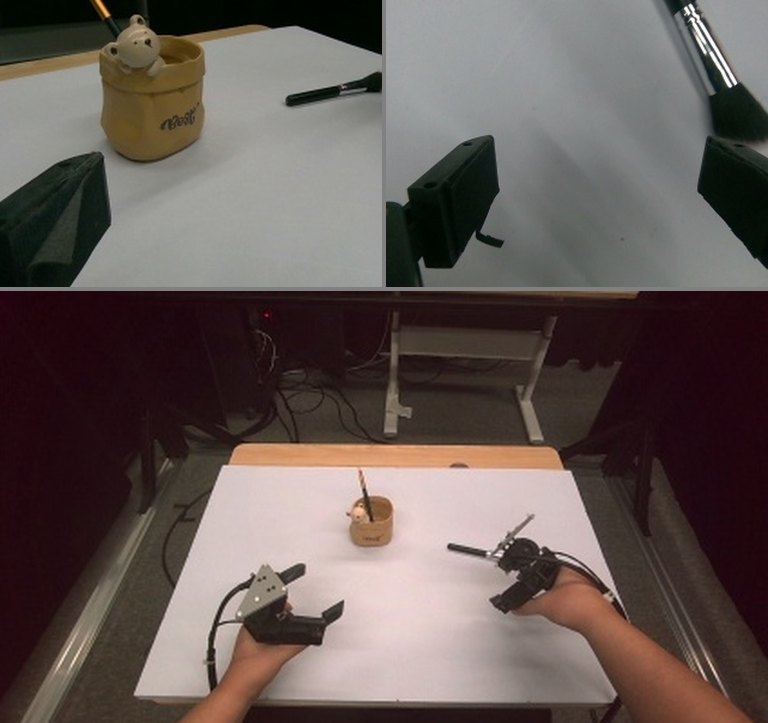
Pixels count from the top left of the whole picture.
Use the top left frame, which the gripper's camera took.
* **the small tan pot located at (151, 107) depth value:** 23.1cm.
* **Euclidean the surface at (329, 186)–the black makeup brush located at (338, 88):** 16.9cm.
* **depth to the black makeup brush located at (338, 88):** 35.7cm.
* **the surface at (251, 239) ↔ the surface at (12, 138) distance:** 21.4cm.
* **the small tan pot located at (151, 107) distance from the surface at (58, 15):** 156.0cm.
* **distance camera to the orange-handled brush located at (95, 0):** 24.8cm.
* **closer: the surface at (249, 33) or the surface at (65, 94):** The surface at (65, 94).
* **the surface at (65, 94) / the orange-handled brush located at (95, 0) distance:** 13.3cm.
